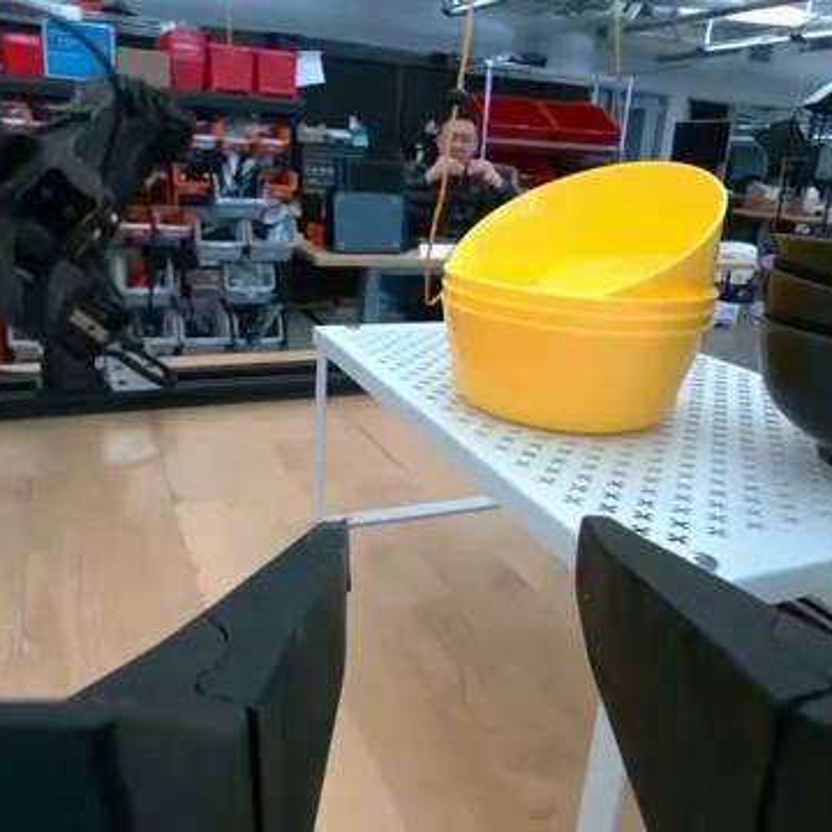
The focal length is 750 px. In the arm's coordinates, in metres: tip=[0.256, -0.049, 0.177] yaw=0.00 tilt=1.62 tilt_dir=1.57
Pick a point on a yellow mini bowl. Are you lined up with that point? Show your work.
Yellow mini bowl: pixel (615, 322)
Where the gripper would land if lowered vertically: below the picture
Offset right in the picture ≈ 0.075 m
Offset up in the picture ≈ 0.179 m
Picture right, in the arm's axes = (cos(yaw), sin(yaw)) = (cos(0.00), sin(0.00)) = (1.000, 0.000)
Picture up, in the arm's axes = (-sin(yaw), cos(yaw)) = (0.000, 1.000)
Move = offset right * picture right + offset up * picture up = 0.075 * (1.000, 0.000) + 0.179 * (0.000, 1.000) = (0.075, 0.179) m
New position = tip + move = (0.256, -0.049) + (0.075, 0.179) = (0.331, 0.130) m
Distance to move = sqrt(0.075^2 + 0.179^2) = 0.194 m
Lined up (within 0.02 m)? 0.194 >= 0.02, so no
